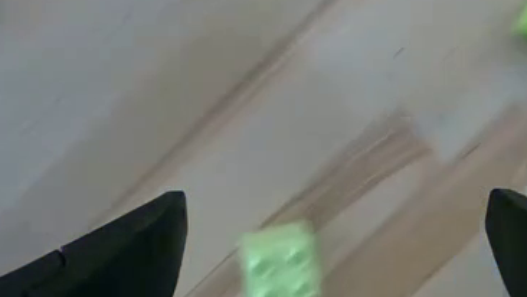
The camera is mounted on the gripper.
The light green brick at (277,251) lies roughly 106mm from the fingertips.
